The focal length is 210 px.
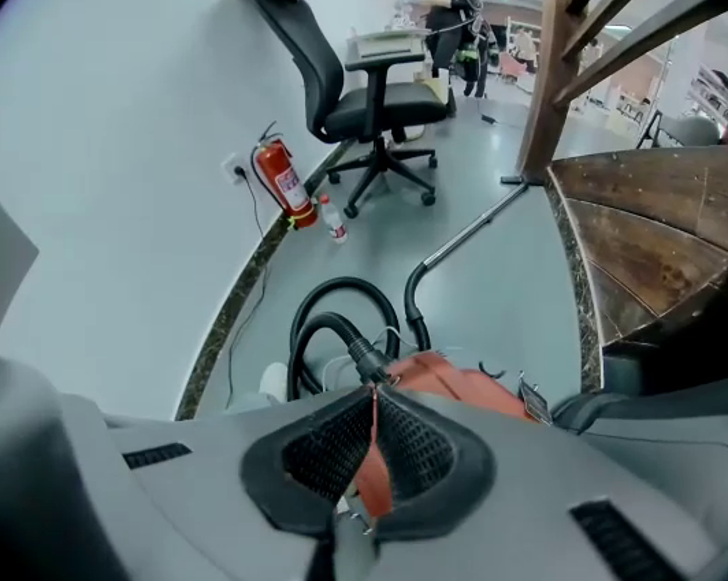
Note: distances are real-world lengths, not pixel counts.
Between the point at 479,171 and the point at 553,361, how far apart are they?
1.10m

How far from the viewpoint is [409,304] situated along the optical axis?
701mm

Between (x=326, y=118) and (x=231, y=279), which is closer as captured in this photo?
(x=326, y=118)

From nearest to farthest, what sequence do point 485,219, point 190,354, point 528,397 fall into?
point 528,397 → point 190,354 → point 485,219

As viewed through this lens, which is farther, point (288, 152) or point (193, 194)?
point (288, 152)

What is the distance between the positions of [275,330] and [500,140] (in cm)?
200.8

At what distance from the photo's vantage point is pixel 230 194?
2.427 feet

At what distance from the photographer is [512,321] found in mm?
621

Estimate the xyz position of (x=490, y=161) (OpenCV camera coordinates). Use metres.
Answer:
(0.823, -0.843, 1.079)

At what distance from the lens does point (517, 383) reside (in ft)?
0.80

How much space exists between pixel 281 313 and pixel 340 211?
2.047 feet

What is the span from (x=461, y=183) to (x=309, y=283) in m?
0.98

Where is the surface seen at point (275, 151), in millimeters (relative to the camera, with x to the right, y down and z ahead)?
(-379, -586, 739)

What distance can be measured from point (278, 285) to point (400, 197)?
0.77 meters

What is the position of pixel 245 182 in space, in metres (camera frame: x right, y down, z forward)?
(-0.529, -0.474, 0.786)

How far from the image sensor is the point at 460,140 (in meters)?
1.27

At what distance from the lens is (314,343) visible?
744mm

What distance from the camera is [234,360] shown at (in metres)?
0.78

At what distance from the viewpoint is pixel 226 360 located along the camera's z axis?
0.78 m

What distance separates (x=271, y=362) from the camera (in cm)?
73.6

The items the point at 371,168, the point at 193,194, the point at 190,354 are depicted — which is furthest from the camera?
the point at 371,168

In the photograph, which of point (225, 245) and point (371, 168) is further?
point (371, 168)

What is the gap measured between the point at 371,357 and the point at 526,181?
127.6cm
